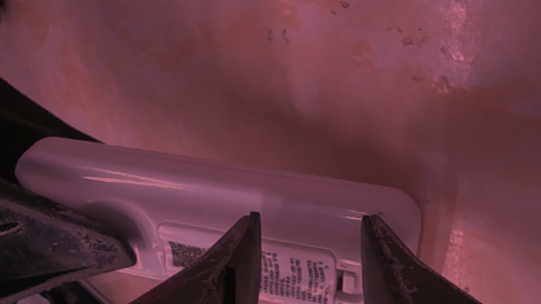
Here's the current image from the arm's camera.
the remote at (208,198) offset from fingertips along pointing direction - 0.4in
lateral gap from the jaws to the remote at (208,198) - 1.2in to the left
